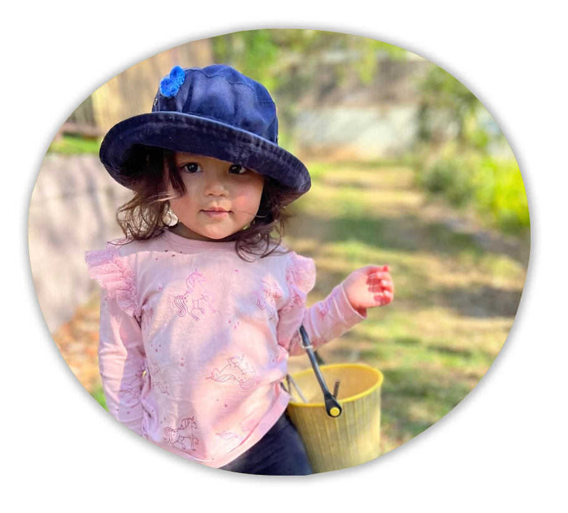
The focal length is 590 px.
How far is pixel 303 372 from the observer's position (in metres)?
1.68

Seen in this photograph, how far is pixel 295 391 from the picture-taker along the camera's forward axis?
1.71 meters

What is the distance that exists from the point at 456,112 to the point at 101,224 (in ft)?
22.8

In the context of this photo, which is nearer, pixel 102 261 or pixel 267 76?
pixel 102 261

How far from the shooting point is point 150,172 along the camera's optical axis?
4.22 ft

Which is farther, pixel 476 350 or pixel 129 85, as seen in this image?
pixel 129 85

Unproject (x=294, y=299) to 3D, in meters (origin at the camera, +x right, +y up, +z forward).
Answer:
(0.02, -0.10, 1.39)

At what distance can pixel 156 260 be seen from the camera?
1306mm

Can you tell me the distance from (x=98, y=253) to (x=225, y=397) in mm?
426

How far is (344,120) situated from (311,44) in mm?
3426

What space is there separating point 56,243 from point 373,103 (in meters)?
11.6

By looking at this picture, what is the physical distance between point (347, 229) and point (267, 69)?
3.04 metres

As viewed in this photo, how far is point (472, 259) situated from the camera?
516 cm

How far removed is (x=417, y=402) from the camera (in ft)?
8.93

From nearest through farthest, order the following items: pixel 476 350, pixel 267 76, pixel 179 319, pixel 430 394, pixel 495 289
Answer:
1. pixel 179 319
2. pixel 430 394
3. pixel 476 350
4. pixel 495 289
5. pixel 267 76

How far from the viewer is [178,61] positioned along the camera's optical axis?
5.38 meters

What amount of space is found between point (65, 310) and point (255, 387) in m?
2.11

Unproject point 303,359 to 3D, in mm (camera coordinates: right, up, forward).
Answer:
(109, -567, 3266)

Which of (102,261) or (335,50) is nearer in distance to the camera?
(102,261)

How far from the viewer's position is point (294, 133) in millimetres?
12219

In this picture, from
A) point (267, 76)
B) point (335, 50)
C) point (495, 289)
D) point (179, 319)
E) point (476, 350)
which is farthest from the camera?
point (335, 50)

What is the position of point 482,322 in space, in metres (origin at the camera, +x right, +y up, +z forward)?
(1.29, -0.43, 3.85)

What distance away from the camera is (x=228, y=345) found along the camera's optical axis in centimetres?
128
